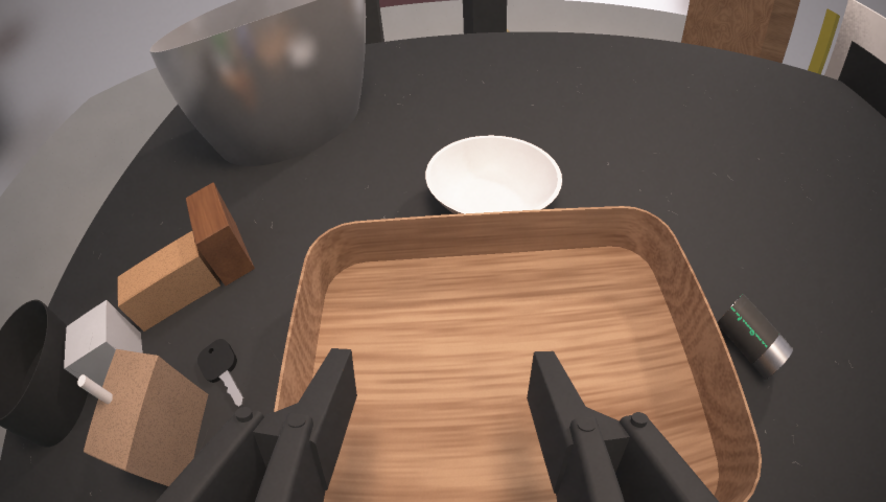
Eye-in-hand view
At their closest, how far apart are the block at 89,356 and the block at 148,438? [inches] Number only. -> 1
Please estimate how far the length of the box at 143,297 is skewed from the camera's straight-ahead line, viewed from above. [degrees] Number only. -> 58
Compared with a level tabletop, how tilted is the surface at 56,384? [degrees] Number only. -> 89
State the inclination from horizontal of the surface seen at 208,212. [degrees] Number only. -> 0
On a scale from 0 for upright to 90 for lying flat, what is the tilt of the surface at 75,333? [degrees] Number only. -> 90
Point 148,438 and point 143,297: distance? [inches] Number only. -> 4
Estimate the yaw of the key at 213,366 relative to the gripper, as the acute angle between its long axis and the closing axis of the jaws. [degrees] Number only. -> 45
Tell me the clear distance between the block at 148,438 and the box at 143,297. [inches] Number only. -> 2
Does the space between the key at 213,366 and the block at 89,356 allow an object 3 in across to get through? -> no
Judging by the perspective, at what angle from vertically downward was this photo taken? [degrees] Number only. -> 41
